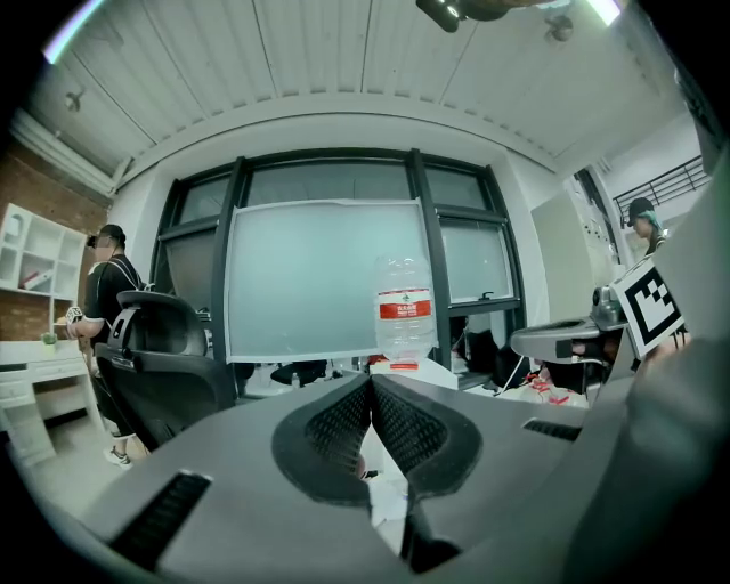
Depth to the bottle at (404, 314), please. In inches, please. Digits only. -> 22.7
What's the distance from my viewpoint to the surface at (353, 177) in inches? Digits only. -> 54.8
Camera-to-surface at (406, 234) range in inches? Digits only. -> 50.3
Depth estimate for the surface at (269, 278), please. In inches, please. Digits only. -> 45.1
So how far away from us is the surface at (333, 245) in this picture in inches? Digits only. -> 48.1
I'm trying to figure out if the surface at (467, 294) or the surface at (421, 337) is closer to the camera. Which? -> surface at (421, 337)
